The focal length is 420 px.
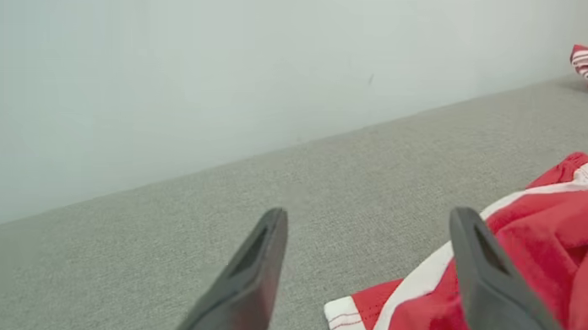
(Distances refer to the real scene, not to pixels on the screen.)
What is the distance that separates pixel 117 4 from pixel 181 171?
8.07 inches

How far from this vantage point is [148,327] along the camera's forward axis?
0.811 feet

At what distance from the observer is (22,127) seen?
49.5 cm

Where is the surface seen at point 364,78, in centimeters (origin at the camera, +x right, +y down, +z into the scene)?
(9.8, -12.2, 57.7)

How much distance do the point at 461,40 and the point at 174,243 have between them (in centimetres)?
49.9

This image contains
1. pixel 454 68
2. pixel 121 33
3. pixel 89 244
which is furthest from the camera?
pixel 454 68

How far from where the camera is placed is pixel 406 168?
347 mm

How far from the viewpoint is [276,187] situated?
0.355 metres

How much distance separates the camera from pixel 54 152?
514mm

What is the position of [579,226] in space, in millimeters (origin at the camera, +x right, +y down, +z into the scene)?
(135, 29, 178)

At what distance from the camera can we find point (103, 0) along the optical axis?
0.463 meters

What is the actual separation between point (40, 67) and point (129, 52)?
0.291 feet

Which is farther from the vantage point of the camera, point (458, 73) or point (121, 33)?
point (458, 73)

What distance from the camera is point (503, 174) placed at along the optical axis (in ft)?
1.040

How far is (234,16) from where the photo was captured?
19.69 inches

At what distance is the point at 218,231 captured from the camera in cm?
31.3

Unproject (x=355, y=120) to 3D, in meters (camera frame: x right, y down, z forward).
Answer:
(0.088, -0.066, 0.600)

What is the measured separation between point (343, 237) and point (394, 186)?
72 mm

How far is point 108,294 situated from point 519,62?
2.144 feet

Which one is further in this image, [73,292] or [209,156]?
[209,156]

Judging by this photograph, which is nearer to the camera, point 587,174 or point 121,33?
point 587,174

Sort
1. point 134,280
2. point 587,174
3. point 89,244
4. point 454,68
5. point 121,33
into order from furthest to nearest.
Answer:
point 454,68, point 121,33, point 89,244, point 134,280, point 587,174

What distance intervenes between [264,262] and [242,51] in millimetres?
460
